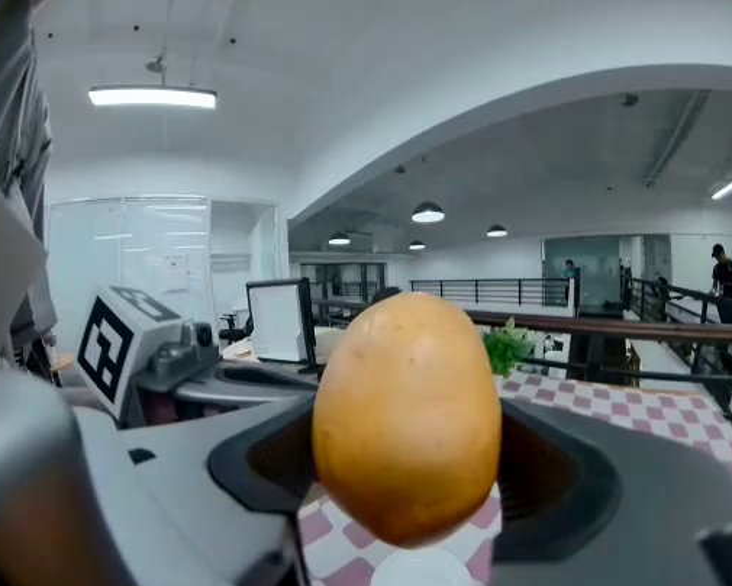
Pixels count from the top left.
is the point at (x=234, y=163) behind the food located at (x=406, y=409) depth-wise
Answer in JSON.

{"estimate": true}

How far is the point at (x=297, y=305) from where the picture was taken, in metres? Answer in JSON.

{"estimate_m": 1.099}

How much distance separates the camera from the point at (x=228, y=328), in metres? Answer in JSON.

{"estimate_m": 3.490}

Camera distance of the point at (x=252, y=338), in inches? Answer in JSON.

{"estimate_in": 47.7}

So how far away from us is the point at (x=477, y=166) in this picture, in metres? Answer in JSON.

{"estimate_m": 3.771}

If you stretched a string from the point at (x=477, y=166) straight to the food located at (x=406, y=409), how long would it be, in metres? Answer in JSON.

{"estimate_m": 5.116}

